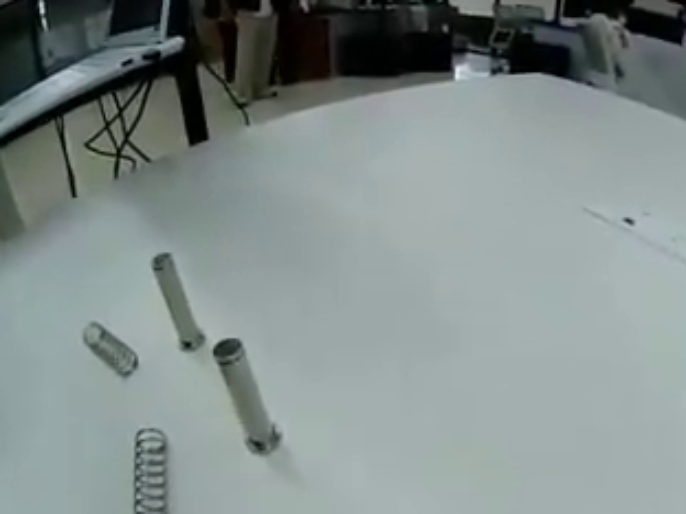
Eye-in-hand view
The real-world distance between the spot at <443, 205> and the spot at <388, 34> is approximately 4919 mm.
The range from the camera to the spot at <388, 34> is 4656 mm.
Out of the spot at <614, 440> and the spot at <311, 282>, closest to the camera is the spot at <614, 440>.
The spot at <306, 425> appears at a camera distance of 203 mm.
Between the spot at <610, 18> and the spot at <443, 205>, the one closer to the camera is the spot at <443, 205>.
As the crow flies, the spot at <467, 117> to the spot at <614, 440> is 515 mm.
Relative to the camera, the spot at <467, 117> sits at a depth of 606 mm.
